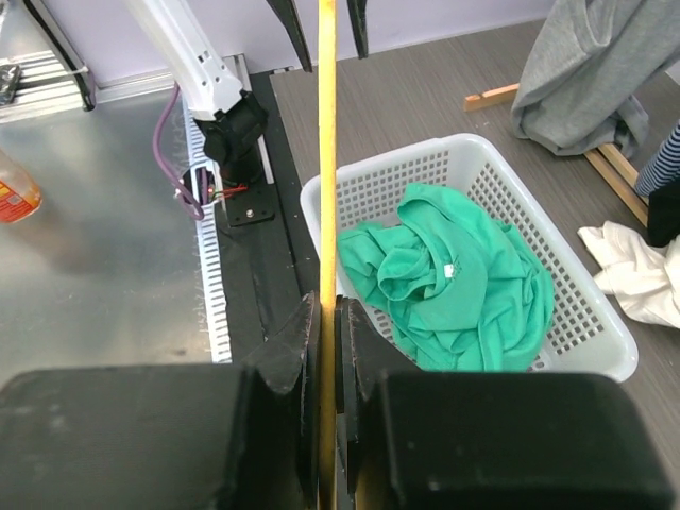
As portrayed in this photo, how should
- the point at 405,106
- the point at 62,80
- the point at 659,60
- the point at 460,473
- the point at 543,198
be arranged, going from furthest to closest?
the point at 62,80 > the point at 405,106 > the point at 543,198 > the point at 659,60 > the point at 460,473

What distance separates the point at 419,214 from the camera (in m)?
0.51

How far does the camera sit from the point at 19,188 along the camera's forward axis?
611 mm

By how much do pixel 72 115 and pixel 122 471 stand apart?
91.1 cm

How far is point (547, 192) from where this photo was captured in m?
0.63

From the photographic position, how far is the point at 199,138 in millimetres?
713

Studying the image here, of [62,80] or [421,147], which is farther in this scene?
[62,80]

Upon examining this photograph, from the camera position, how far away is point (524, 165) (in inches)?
25.98

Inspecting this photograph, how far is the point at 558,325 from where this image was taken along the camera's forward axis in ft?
1.59

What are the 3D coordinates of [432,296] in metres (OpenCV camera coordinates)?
(0.096, 0.045, 0.438)

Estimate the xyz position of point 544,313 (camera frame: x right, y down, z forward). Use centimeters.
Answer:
(22.2, 6.5, 45.2)

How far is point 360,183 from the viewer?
1.798 feet

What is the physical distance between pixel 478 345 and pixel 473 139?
27.1cm

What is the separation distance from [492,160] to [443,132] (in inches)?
7.41

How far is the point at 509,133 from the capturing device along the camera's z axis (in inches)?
27.36

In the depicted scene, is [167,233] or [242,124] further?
[167,233]

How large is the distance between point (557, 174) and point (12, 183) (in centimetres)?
82.1

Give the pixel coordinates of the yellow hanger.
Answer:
(327,159)
